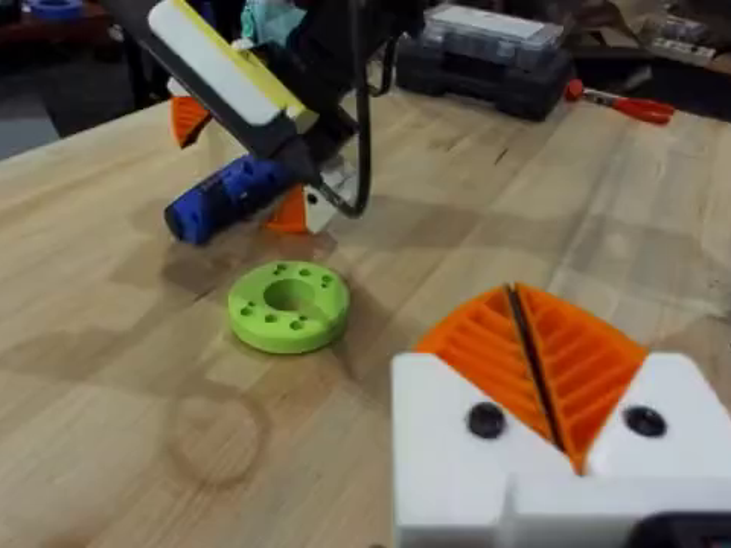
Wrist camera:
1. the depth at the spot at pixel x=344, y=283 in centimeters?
46.1
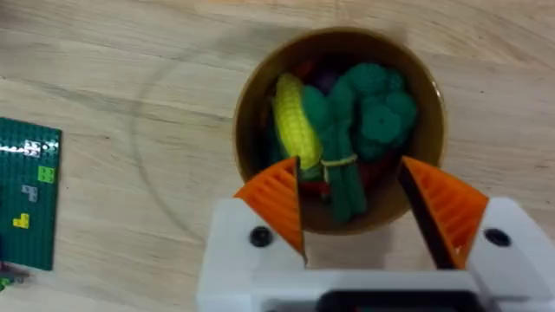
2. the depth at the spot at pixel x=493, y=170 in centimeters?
29.9
